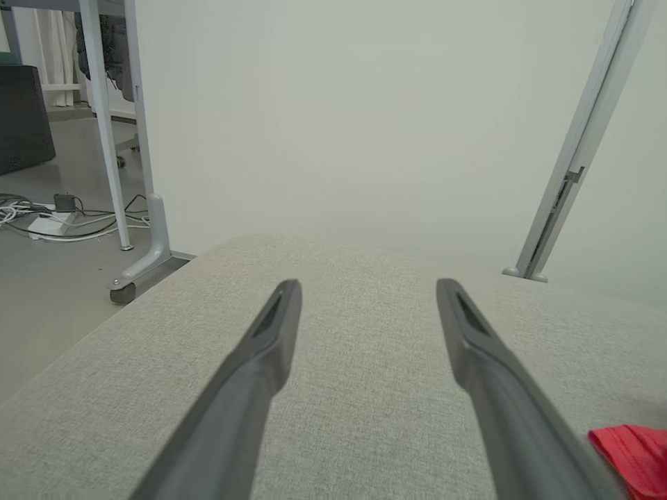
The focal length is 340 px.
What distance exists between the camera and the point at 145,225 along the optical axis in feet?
4.55

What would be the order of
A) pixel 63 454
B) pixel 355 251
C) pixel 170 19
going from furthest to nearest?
pixel 170 19
pixel 355 251
pixel 63 454

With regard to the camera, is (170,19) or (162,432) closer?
(162,432)

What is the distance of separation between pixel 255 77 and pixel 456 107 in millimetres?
435

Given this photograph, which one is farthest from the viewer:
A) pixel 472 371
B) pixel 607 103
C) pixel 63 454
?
pixel 607 103

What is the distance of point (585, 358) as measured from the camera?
12.09 inches

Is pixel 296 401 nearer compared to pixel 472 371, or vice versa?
pixel 472 371

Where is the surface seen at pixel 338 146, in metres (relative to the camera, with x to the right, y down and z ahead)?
(0.010, -0.232, 0.771)

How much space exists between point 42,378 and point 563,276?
0.91 m

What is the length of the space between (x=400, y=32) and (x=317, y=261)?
1.647ft

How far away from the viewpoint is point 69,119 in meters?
2.67

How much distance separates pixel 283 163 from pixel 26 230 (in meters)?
1.03

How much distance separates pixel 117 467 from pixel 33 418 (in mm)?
83

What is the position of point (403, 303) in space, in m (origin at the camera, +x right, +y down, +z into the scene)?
(0.079, 0.061, 0.381)

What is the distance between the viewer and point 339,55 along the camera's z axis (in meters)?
0.69

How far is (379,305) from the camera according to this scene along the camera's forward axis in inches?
14.65

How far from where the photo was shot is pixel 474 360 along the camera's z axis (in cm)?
7.2

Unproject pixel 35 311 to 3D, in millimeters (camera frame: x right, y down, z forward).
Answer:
(-739, 153, 913)

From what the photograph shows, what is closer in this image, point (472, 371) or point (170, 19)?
point (472, 371)

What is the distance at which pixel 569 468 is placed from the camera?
0.161 feet

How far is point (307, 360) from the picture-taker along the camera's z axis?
29.4cm

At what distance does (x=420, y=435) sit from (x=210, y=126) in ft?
2.64

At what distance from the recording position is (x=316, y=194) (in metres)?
0.83
